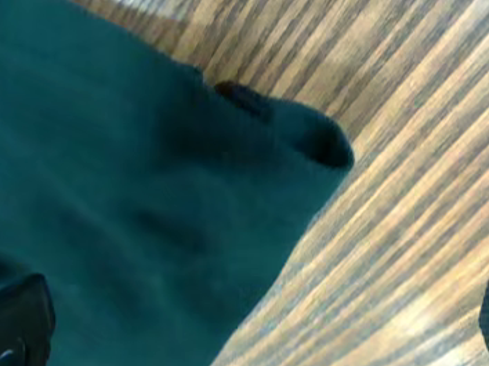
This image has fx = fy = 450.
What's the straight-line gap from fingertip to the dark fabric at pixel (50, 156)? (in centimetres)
7.3
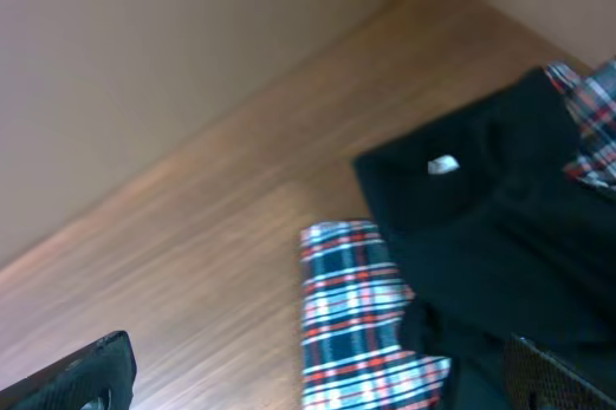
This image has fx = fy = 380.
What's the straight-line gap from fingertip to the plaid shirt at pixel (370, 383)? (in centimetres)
22.3
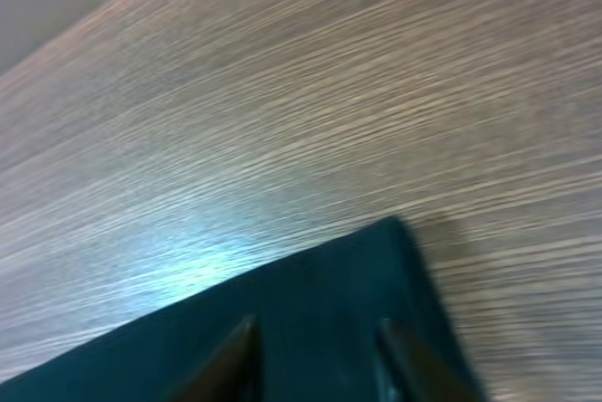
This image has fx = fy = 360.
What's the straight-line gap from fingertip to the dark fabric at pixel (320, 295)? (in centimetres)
6.2
